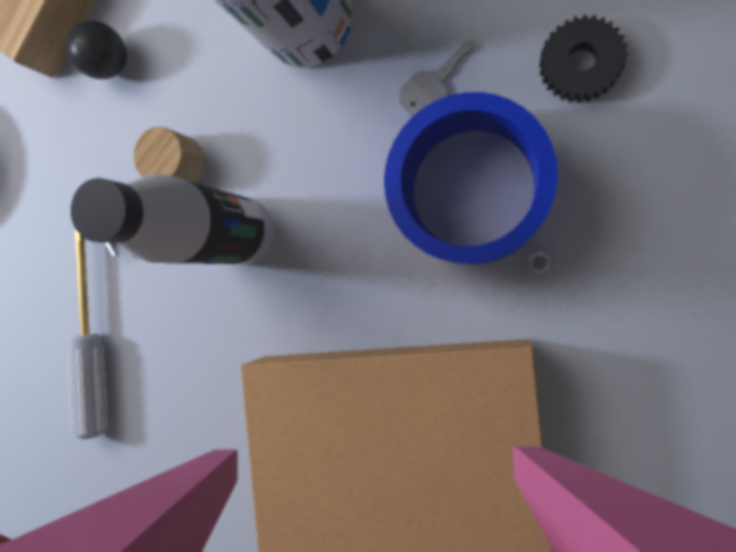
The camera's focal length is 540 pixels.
How far away does the screwdriver located at (86, 365) sit from the point where this was shot?
A: 203 millimetres B: 398 millimetres
B
Pixel (610, 166) — depth?
A: 51 millimetres B: 177 millimetres C: 328 millimetres D: 95 millimetres
C
Determine whether the box located at (393, 449) is located at a distance greater than 710 millimetres from the camera.
A: No B: Yes
A
Is it the cylinder located at (168, 154) or the bottle located at (173, 220) that's farther from the camera?
A: the cylinder B: the bottle
A
depth of the gear located at (592, 42)
A: 675 millimetres B: 318 millimetres
B
Give an estimate of the distance between the ball located at (97, 49) and the gear located at (592, 42).
A: 668 millimetres B: 327 millimetres C: 160 millimetres D: 1366 millimetres
B
Of the key located at (430, 84) and pixel (170, 390), which one is farther from the camera?
A: pixel (170, 390) B: the key located at (430, 84)
A
